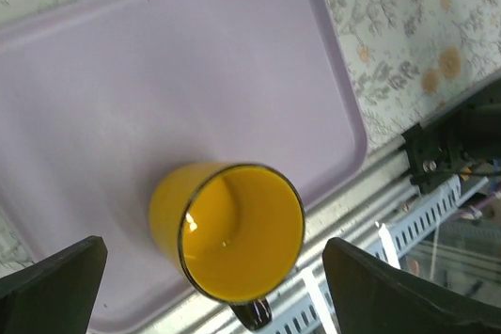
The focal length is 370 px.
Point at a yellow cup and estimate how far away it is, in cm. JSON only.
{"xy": [227, 220], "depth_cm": 30.6}
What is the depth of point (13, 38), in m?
0.231
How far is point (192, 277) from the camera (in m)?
0.211
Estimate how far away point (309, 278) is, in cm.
36.3
